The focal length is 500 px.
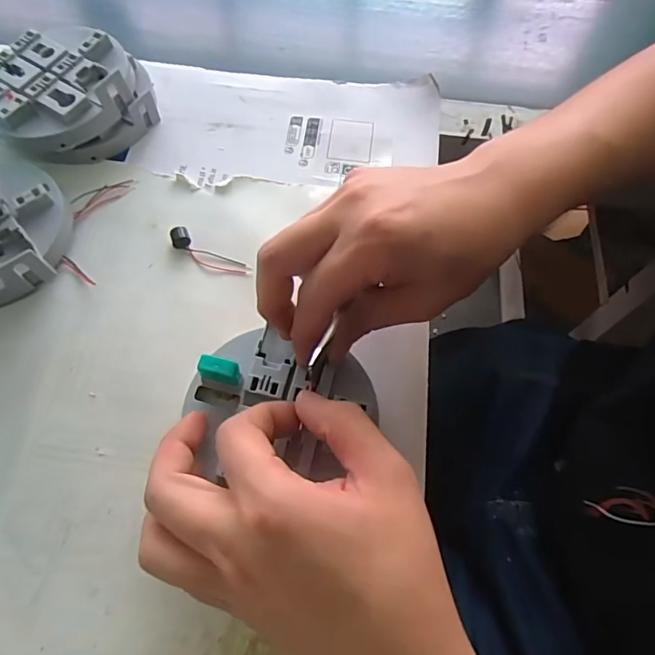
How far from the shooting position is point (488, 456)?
15.60 inches

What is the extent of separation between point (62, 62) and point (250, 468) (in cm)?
30.8

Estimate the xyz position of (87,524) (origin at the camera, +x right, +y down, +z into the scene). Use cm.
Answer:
(-12.2, 10.0, 25.9)

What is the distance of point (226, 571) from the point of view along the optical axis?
19.9 cm

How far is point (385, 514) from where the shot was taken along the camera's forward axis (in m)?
0.200

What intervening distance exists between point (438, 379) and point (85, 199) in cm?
29.8

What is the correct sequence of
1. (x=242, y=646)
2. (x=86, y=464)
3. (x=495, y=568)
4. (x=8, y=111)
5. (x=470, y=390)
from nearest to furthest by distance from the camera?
(x=242, y=646)
(x=86, y=464)
(x=8, y=111)
(x=495, y=568)
(x=470, y=390)

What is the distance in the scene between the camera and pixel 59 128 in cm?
32.2

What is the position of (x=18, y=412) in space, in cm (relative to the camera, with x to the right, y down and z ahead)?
(-17.1, 4.7, 27.8)

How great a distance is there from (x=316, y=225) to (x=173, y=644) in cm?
20.7

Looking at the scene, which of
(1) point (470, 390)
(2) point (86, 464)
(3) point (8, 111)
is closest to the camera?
(2) point (86, 464)

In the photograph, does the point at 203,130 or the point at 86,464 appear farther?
the point at 203,130

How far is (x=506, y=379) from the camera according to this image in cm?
41.1

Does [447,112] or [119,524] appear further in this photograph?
[447,112]

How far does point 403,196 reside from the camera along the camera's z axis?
228 mm

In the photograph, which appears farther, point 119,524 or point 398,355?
point 398,355

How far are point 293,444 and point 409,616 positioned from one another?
9.8 centimetres

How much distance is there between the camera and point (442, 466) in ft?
1.305

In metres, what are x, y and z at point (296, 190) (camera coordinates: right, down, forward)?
(-0.022, -0.096, 0.352)

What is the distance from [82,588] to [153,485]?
0.255ft

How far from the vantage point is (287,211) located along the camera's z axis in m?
0.343

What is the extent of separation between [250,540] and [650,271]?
0.512 m

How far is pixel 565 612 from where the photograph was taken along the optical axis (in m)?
0.324
